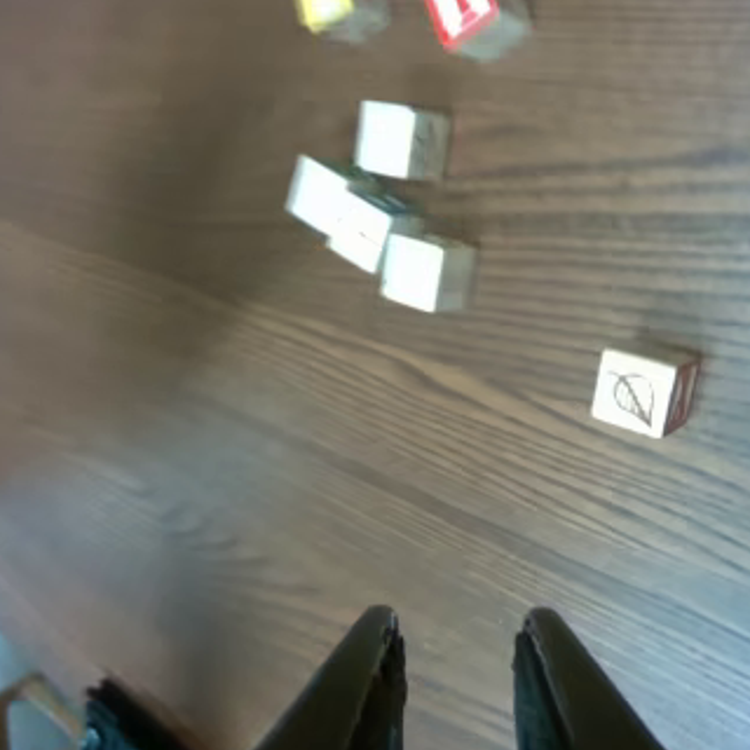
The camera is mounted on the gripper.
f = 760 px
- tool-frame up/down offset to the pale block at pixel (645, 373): down 5.1 centimeters
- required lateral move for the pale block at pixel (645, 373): right
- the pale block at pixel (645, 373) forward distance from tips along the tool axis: 19.3 centimeters
